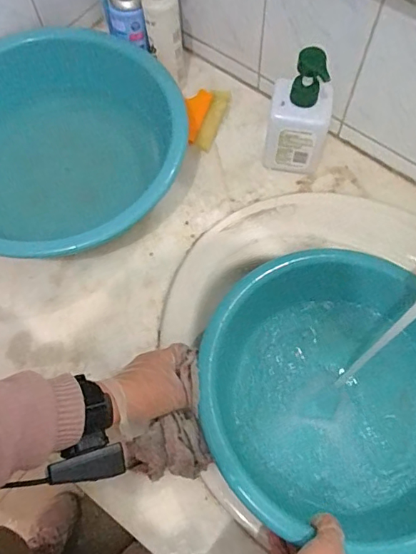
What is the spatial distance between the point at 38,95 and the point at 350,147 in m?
0.477

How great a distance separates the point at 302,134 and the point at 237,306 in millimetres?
246

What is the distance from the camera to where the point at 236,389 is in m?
0.596

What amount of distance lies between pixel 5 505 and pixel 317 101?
119.1 cm

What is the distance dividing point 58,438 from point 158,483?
0.184 m

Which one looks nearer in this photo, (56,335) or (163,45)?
(56,335)

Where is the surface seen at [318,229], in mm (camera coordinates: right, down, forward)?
(154, -64, 649)

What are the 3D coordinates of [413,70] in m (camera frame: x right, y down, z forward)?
(0.250, -0.249, 0.576)

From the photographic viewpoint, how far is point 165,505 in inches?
20.76

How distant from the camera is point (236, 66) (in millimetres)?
760

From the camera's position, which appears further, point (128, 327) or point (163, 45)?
point (163, 45)

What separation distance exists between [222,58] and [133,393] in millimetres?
563

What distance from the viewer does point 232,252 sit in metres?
0.646

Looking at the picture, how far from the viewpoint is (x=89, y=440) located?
433mm

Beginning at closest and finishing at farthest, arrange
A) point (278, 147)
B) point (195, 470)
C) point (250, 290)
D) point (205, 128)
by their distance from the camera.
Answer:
point (195, 470)
point (250, 290)
point (278, 147)
point (205, 128)

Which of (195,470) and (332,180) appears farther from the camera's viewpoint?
(332,180)

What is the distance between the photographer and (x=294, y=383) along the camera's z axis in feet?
2.029

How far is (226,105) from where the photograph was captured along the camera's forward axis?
76.2cm

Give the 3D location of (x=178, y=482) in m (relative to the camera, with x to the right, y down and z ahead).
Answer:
(-0.035, 0.241, 0.535)

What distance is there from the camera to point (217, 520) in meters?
0.516

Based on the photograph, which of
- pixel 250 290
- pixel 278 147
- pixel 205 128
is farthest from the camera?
pixel 205 128

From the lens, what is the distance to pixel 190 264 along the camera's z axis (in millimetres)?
642

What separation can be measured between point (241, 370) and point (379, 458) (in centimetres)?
20.7
